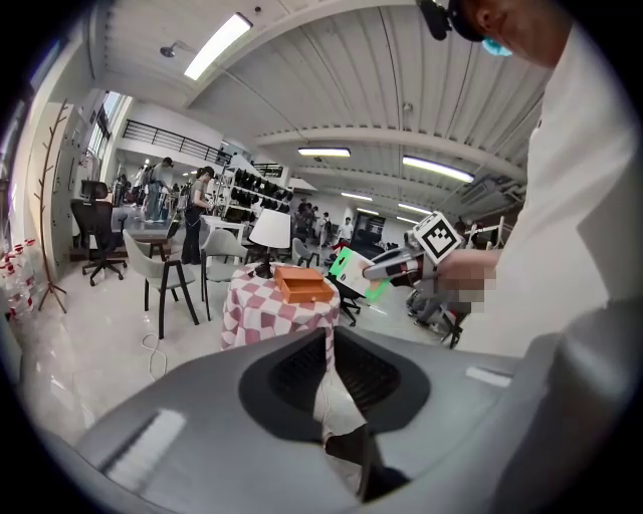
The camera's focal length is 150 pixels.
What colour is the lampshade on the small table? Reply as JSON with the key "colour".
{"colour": "white"}
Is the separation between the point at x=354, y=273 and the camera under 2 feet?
Yep
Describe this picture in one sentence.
A wide-angle view from a gripper shows a large, bright indoor workspace with a small cloth-covered table holding a lamp and a box, several chairs, people in the background, and a person close by on the right holding a device with a black and white marker on it.
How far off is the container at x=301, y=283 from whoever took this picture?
2.5 feet
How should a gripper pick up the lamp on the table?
Grip its stem gently and keep it upright.
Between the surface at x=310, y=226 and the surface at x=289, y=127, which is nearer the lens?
The surface at x=289, y=127
